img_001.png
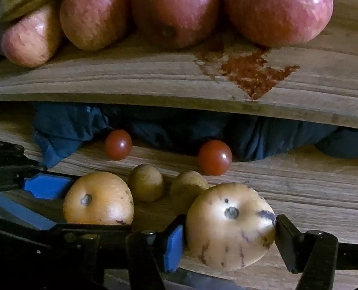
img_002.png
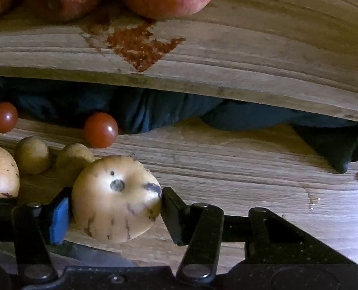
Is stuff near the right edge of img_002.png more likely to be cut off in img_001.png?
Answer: Yes
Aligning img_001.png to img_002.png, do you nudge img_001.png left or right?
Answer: Left
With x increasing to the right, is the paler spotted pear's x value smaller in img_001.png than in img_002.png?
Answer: No
